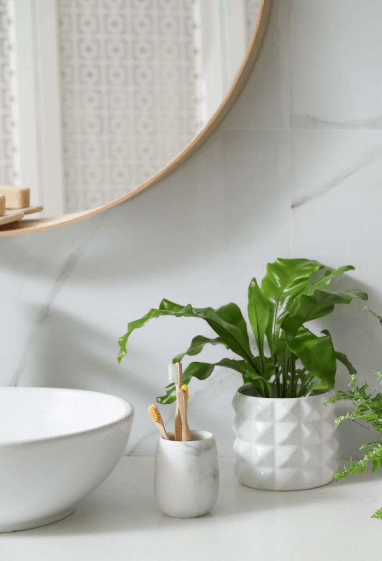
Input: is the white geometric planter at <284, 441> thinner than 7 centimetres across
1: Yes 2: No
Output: 2: No
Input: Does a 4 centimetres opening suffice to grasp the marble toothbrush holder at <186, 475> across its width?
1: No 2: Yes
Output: 1: No
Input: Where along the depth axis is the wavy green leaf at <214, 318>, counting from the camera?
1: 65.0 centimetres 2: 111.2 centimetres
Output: 2: 111.2 centimetres
